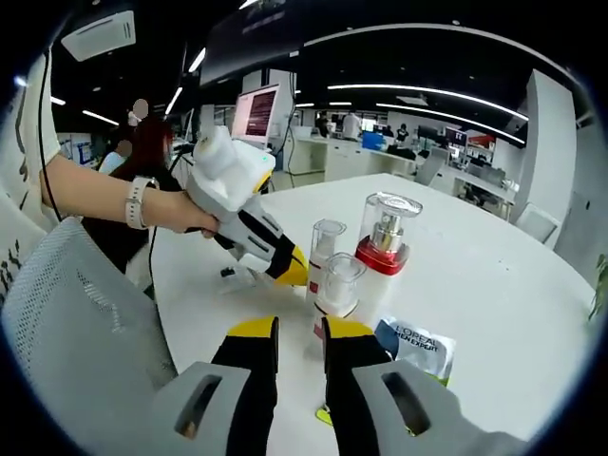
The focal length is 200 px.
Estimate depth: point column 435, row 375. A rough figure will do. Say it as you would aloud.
Fourteen centimetres
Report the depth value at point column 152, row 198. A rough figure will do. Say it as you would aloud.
Seventeen centimetres
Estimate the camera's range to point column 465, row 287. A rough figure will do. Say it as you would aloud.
Twenty-six centimetres
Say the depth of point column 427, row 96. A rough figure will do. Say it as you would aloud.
Three hundred forty-nine centimetres
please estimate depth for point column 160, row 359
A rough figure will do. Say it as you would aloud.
Fifteen centimetres
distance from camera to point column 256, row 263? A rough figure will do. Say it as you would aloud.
Twenty centimetres
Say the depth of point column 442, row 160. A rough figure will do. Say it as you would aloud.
One hundred fifty-eight centimetres
